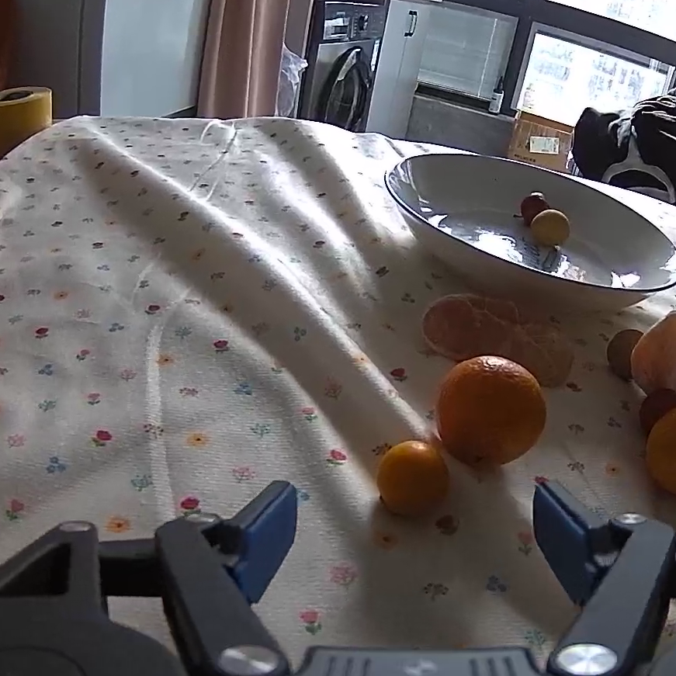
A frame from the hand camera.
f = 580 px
Measured across, the whole tangerine at (491, 405) comes to 41 mm.
The range from the camera to the yellow tape roll at (8, 118) is 379 mm.
